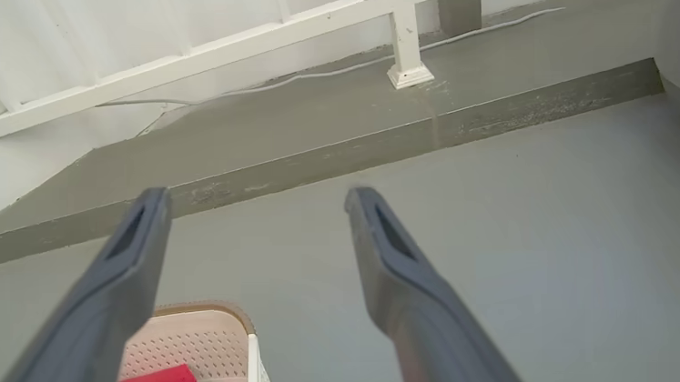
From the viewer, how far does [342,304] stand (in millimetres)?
652

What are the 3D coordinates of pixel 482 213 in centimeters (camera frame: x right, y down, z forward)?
(20.6, 3.1, 73.0)

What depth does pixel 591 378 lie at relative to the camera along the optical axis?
532 mm

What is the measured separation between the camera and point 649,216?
0.673 m

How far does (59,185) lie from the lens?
3.023ft

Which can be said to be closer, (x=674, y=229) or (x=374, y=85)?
(x=674, y=229)

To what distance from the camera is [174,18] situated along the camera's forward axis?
78.4cm

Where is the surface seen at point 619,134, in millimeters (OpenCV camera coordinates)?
(433, -92, 798)

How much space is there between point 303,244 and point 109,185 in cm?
45.0

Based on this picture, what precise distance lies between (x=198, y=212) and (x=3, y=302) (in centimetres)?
42.8

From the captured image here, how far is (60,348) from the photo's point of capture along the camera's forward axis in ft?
0.201

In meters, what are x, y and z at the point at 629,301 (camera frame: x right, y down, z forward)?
(0.325, 0.125, 0.590)

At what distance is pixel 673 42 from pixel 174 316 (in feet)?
2.498

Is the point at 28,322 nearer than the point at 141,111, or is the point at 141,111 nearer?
the point at 28,322

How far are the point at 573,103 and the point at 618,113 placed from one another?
0.067 m

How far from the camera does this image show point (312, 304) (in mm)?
659

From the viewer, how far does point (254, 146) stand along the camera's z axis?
2.847 ft

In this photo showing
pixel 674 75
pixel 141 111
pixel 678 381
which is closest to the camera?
pixel 678 381

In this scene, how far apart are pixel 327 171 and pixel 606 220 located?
420mm

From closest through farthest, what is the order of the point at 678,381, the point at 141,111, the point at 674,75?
1. the point at 678,381
2. the point at 674,75
3. the point at 141,111

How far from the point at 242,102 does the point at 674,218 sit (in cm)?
78.2

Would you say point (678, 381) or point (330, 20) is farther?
point (330, 20)

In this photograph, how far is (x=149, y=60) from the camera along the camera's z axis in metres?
1.034
